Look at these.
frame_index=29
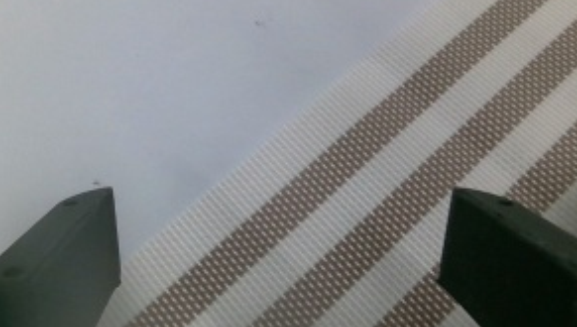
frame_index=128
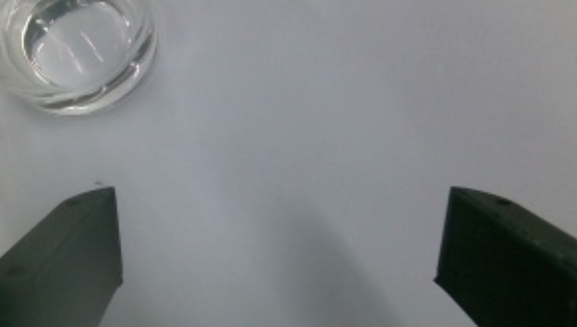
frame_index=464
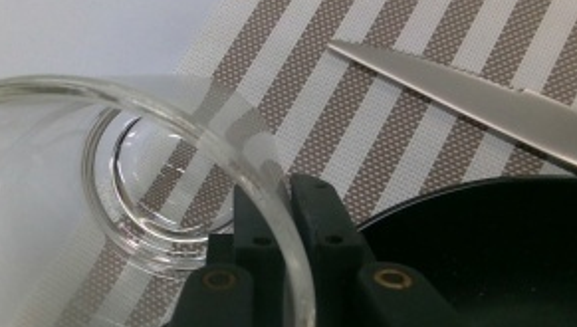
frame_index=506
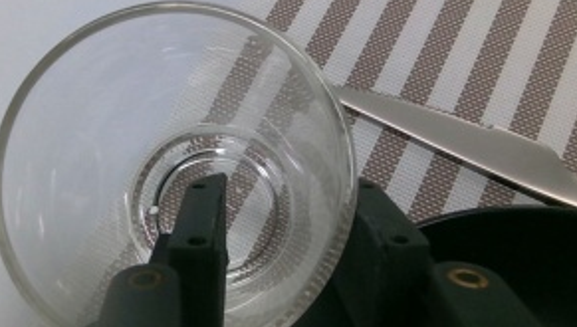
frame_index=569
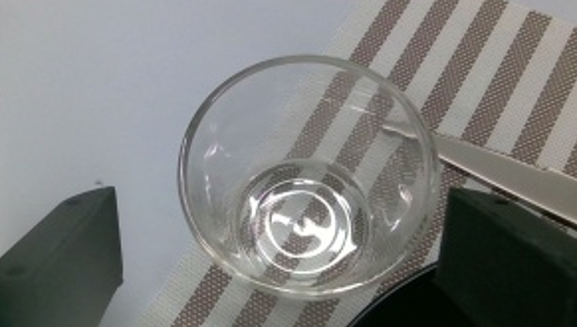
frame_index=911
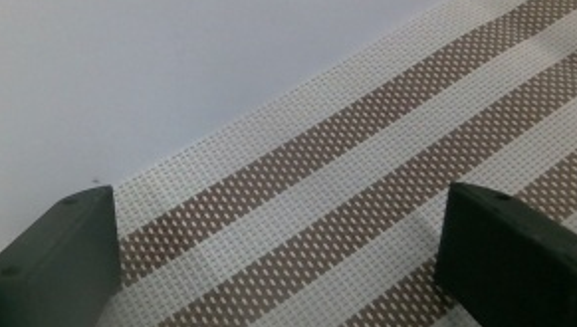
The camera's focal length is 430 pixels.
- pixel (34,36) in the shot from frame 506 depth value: 7.6 in
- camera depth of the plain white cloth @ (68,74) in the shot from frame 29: 5.6 in
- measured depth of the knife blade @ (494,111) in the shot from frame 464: 6.8 in
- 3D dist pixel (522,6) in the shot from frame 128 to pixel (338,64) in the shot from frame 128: 3.1 in
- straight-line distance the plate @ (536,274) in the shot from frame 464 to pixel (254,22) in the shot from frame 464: 5.4 in
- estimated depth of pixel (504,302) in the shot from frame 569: 3.1 in
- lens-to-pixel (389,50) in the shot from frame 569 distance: 9.5 in
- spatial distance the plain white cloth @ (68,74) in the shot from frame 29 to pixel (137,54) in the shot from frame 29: 1.0 in
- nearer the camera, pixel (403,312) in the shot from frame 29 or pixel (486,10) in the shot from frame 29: Pixel (403,312) in the shot from frame 29
